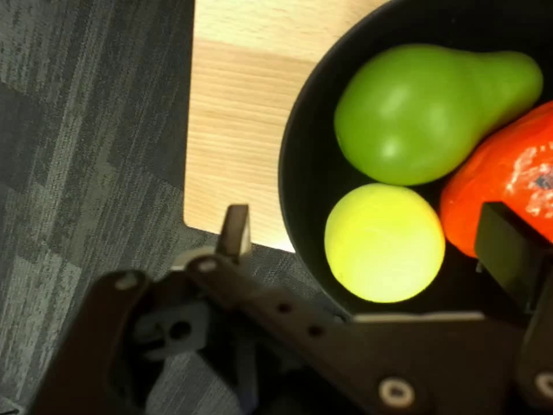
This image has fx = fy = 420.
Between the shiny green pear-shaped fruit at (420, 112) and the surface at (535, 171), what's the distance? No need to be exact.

~2 inches

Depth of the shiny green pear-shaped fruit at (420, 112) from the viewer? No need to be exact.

~7 inches

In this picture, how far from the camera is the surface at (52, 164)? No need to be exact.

~50 inches

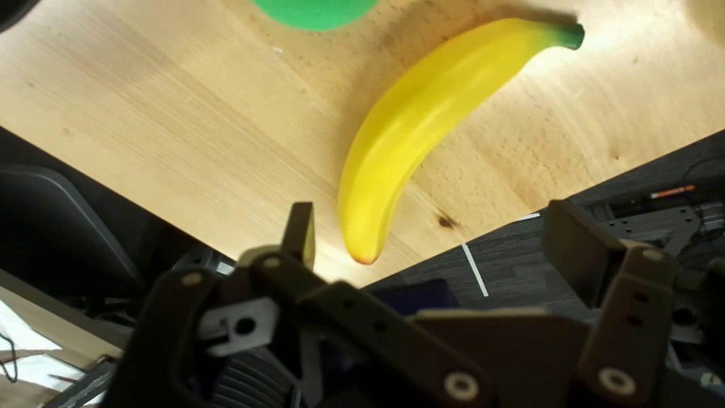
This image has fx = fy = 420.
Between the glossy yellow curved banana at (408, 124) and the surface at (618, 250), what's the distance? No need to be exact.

~4 inches

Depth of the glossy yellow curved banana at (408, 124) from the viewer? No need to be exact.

~7 inches

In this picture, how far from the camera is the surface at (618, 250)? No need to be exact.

~5 inches

